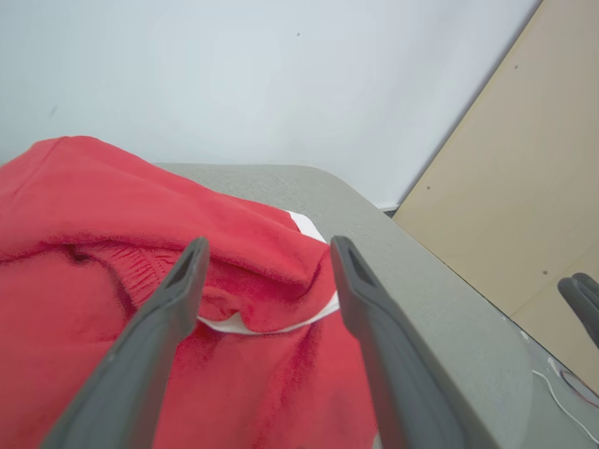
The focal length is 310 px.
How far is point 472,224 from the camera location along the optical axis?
99.0 cm

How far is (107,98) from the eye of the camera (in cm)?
45.7

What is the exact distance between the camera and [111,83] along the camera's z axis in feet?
1.47

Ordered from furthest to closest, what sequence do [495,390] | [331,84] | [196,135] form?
1. [331,84]
2. [196,135]
3. [495,390]

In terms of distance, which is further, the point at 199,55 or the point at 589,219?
the point at 589,219

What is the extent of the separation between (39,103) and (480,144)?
109.1cm

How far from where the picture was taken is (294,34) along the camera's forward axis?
1.940 ft

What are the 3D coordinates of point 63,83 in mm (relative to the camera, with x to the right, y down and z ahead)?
(-344, -208, 408)

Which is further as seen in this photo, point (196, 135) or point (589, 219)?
point (589, 219)

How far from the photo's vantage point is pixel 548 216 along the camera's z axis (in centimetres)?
83.2

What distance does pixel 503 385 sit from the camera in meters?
0.33

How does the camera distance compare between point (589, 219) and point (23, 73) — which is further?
point (589, 219)

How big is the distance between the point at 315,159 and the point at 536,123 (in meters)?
0.58

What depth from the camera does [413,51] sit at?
2.667 ft

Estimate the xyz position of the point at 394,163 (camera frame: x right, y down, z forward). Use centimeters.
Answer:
(32.9, -21.5, 111.4)

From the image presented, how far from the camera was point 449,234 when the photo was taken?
1.05m

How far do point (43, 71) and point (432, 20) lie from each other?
83.6cm

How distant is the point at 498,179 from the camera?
93.1cm

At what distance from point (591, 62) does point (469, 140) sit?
32.5cm

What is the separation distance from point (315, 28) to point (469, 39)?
0.56m

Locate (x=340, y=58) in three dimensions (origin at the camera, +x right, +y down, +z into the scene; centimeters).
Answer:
(8.9, -36.7, 69.2)

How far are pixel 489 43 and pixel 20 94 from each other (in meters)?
1.19

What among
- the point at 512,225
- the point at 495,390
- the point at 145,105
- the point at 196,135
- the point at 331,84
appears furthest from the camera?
the point at 512,225
